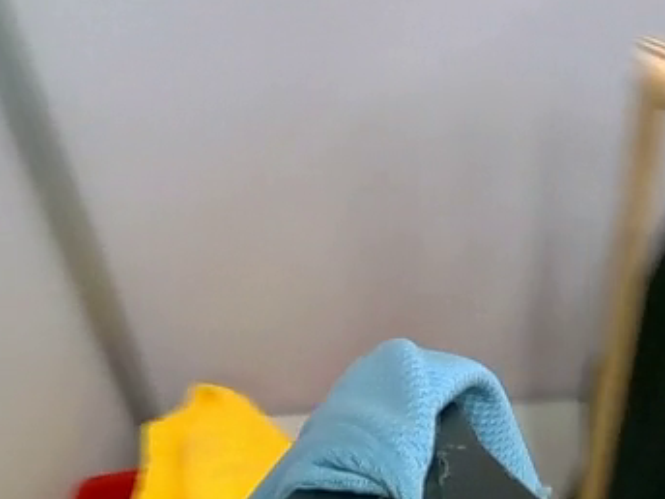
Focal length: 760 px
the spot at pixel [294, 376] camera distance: 38.2 in
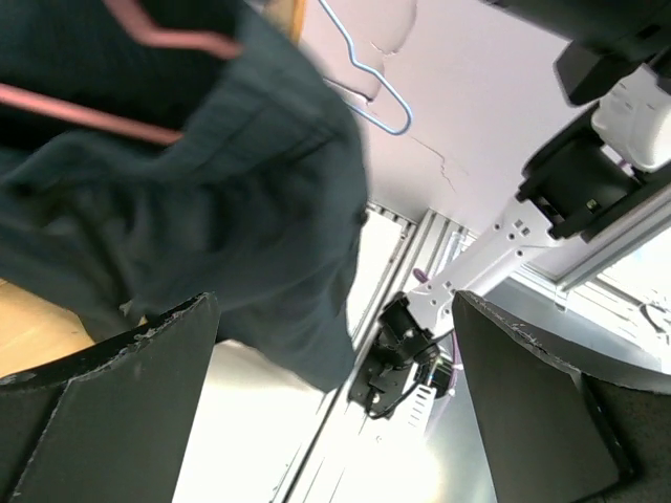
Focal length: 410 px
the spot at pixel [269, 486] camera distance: 19.2 in
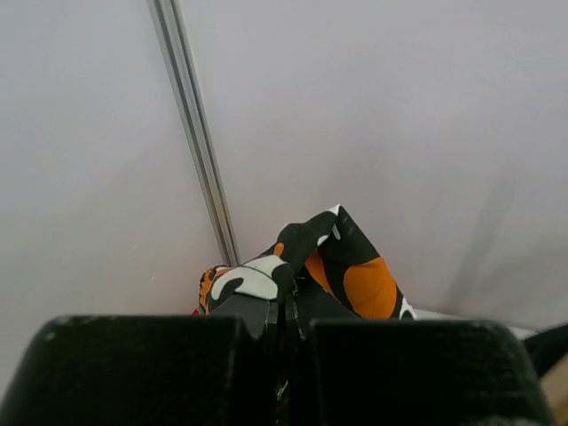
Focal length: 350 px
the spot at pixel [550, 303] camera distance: 25.4 in
